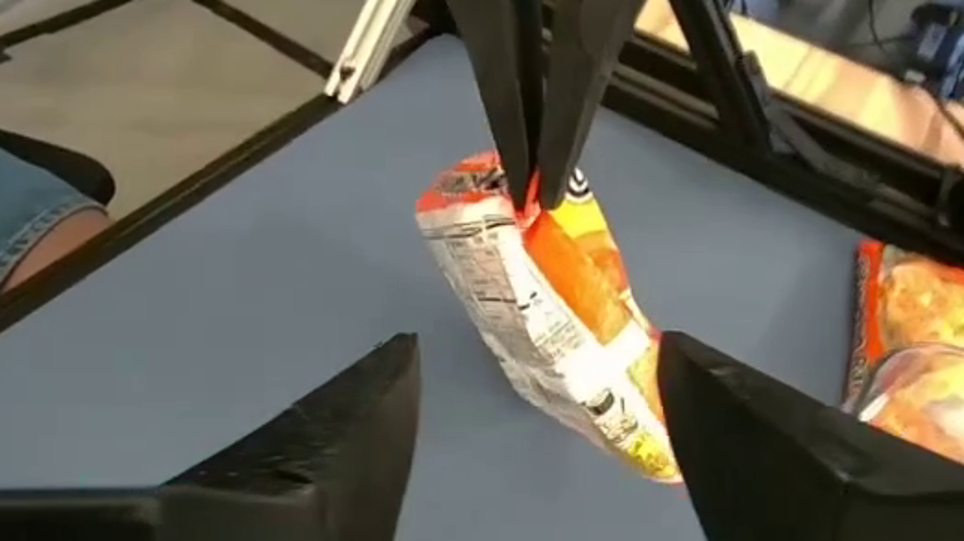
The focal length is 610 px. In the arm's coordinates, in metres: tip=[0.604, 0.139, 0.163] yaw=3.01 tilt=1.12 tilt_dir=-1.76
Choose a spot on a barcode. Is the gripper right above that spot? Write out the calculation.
Barcode: at (556, 318)
Spot straight below the gripper: below the picture
Gap right in the picture ≈ 0.009 m
Gap up in the picture ≈ 0.038 m
Picture right, in the arm's axes = (cos(yaw), sin(yaw)) = (cos(3.01), sin(3.01)) = (-0.991, 0.131)
Picture up, in the arm's axes = (-sin(yaw), cos(yaw)) = (-0.131, -0.991)
Move = gap right × picture right + gap up × picture up = 0.009 × (-0.991, 0.131) + 0.038 × (-0.131, -0.991) = (-0.014, -0.036) m
Target = tip + move = (0.604, 0.139) + (-0.014, -0.036) = (0.590, 0.103) m
Distance to move = √((-0.014)² + (-0.036)²) = 0.039 m
Lined up (within 0.02 m)? 0.039 ≥ 0.02, so no
